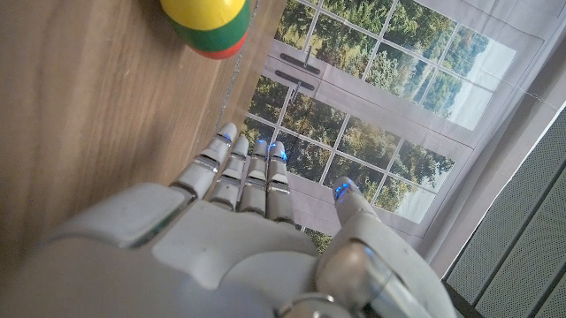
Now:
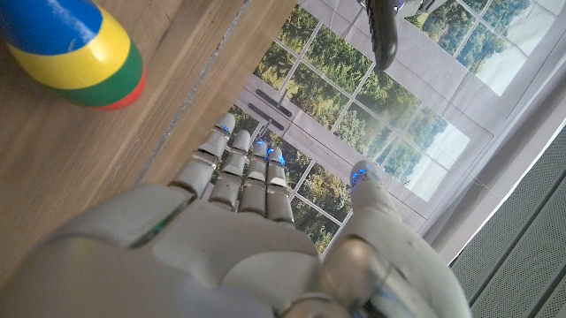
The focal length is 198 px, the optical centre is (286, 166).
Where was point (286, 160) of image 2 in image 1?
[320, 120]
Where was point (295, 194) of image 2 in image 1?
[335, 152]
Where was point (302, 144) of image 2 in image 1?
[334, 100]
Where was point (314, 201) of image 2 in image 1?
[355, 155]
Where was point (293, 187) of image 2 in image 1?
[332, 146]
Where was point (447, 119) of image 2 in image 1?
[488, 35]
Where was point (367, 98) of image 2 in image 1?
[396, 34]
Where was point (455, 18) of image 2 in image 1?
out of view
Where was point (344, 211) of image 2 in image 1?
[386, 158]
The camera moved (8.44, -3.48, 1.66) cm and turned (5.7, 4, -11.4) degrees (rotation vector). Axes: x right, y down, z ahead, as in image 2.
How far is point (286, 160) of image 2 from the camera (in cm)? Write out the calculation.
Match in image 1: (320, 120)
Lens distortion: small
Corrected for the turn = (320, 120) rotated by (-5.7, -4, 11.4) degrees = (312, 147)
Disparity in x = 312 - 286 = 26 px
Pixels from centre = 312 - 286 = 26 px
Depth = (focal length · move right - pixels from centre · move ahead) / disparity = (198 · 8.44 - 26 · 1.66) / 26 = (1671.12 - 43.16) / 26 = 1627.96 / 26 = 62.6 cm
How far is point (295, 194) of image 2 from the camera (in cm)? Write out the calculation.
Match in image 1: (335, 152)
Lens distortion: small
Corrected for the turn = (335, 152) rotated by (-5.7, -4, 11.4) degrees = (320, 180)
Disparity in x = 320 - 295 = 25 px
Pixels from centre = 320 - 286 = 34 px
Depth = (focal length · move right - pixels from centre · move ahead) / disparity = (198 · 8.44 - 34 · 1.66) / 25 = (1671.12 - 56.44) / 25 = 1614.68 / 25 = 64.6 cm
